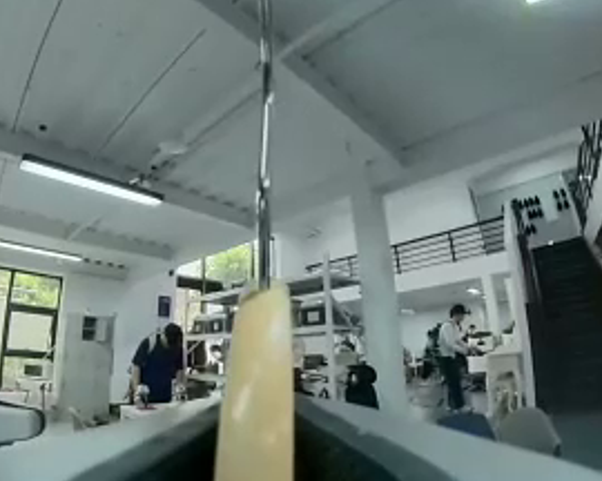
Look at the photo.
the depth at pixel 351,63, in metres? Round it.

Looks like 1.9 metres.

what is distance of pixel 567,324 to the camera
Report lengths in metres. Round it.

Looks like 4.1 metres.

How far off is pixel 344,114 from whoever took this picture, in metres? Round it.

I'd say 2.1 metres.

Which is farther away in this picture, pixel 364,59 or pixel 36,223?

That's pixel 36,223.

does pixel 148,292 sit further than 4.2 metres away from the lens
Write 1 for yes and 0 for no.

1

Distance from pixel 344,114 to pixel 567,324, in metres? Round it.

About 4.5 metres, straight-line.

